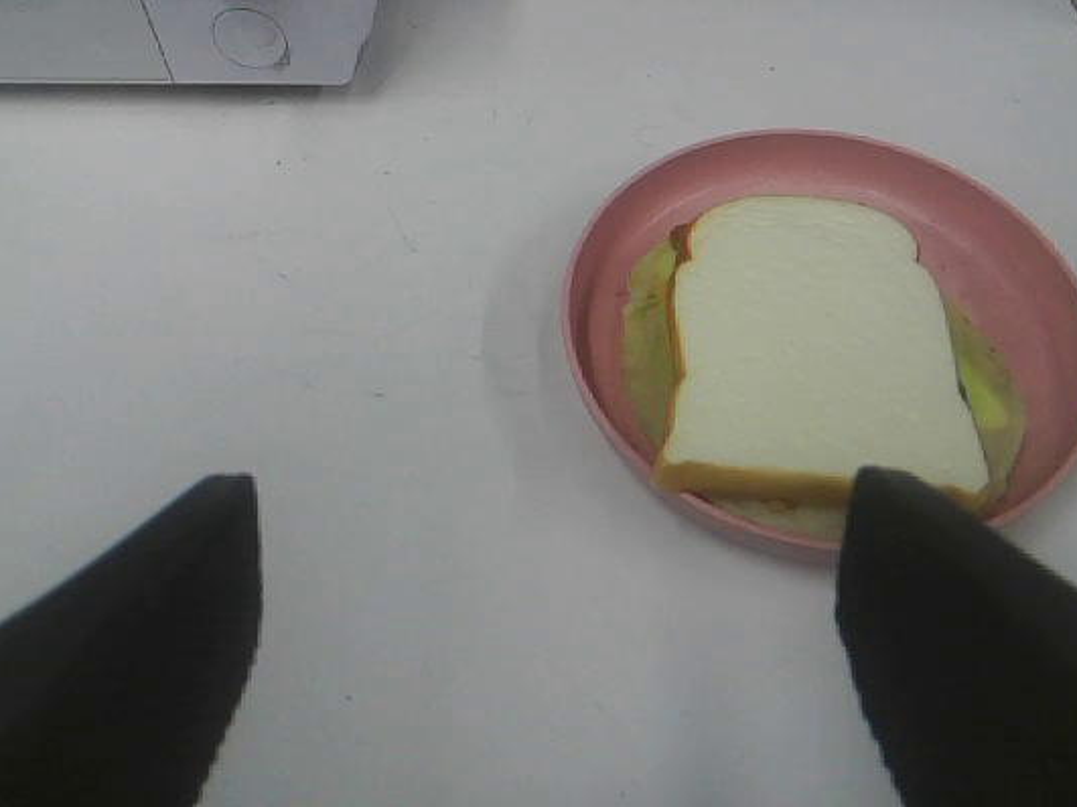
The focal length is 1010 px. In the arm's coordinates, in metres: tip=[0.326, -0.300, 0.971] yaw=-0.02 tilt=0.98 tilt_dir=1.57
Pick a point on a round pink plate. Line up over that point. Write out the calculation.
Round pink plate: pixel (1047, 268)
Spot straight below the gripper: below the image
Error right in the image ≈ 0.205 m
Error up in the image ≈ 0.200 m
Image right, in the arm's axes = (cos(yaw), sin(yaw)) = (cos(-0.02), sin(-0.02)) = (1.000, -0.020)
Image up, in the arm's axes = (-sin(yaw), cos(yaw)) = (0.020, 1.000)
Move = error right × image right + error up × image up = 0.205 × (1.000, -0.020) + 0.200 × (0.020, 1.000) = (0.209, 0.196) m
Target = tip + move = (0.326, -0.300) + (0.209, 0.196) = (0.535, -0.104) m
Length of the move = √(0.209² + 0.196²) = 0.287 m
Lined up to begin with (within 0.02 m)? 0.287 ≥ 0.02, so no
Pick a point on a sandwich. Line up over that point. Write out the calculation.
Sandwich: pixel (814, 349)
Spot straight below the gripper: below the image
Error right in the image ≈ 0.096 m
Error up in the image ≈ 0.147 m
Image right, in the arm's axes = (cos(yaw), sin(yaw)) = (cos(-0.02), sin(-0.02)) = (1.000, -0.020)
Image up, in the arm's axes = (-sin(yaw), cos(yaw)) = (0.020, 1.000)
Move = error right × image right + error up × image up = 0.096 × (1.000, -0.020) + 0.147 × (0.020, 1.000) = (0.099, 0.145) m
Target = tip + move = (0.326, -0.300) + (0.099, 0.145) = (0.425, -0.155) m
Length of the move = √(0.099² + 0.145²) = 0.176 m
Lined up to begin with (within 0.02 m)? 0.176 ≥ 0.02, so no
